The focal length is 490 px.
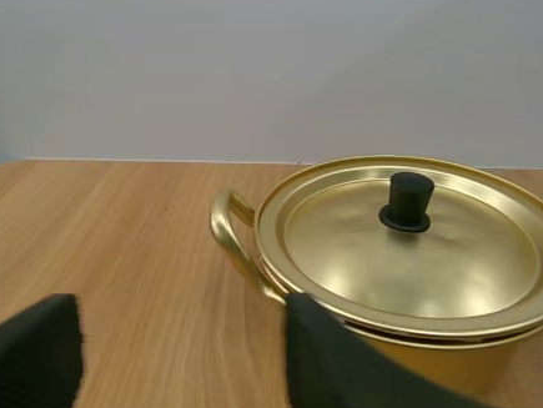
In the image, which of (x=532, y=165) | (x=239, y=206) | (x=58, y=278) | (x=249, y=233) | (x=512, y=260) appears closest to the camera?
(x=512, y=260)

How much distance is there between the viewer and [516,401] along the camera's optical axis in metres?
0.265

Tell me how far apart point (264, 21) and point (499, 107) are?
23.1 cm

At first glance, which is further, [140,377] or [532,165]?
[532,165]

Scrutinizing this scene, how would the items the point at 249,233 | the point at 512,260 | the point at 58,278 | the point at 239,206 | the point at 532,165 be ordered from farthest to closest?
the point at 532,165 → the point at 249,233 → the point at 58,278 → the point at 239,206 → the point at 512,260

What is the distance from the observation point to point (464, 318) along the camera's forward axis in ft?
0.720

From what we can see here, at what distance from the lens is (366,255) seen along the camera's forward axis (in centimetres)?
25.5

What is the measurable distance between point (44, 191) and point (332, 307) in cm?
35.2

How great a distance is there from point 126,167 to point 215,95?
0.124 meters

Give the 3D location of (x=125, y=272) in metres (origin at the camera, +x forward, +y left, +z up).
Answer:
(0.356, 0.109, -0.051)

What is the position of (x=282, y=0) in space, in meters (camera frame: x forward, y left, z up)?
(0.421, -0.010, 0.178)

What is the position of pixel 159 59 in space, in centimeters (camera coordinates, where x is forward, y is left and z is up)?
(45.7, 10.8, 13.9)

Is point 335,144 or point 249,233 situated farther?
point 335,144

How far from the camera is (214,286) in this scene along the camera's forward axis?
0.343m

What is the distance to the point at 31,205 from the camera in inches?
17.37

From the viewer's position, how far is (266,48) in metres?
0.445

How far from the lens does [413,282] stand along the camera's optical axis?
0.238 m

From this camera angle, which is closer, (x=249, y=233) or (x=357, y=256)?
(x=357, y=256)

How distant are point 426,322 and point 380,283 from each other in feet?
0.100

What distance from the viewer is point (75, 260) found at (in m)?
0.368

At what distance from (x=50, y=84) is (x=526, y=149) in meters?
0.474

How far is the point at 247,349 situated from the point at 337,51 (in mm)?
281

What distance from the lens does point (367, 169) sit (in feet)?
1.102
